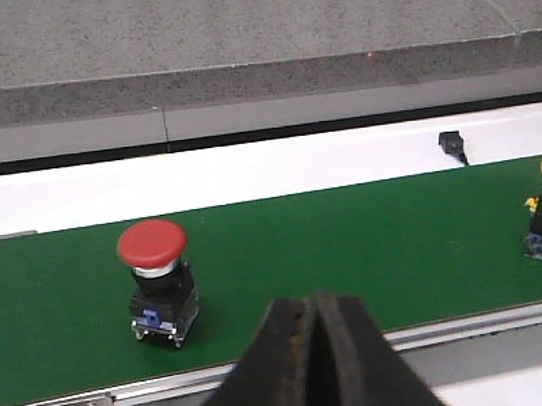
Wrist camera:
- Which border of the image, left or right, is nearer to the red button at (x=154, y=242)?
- Left
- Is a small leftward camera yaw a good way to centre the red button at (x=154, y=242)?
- Yes
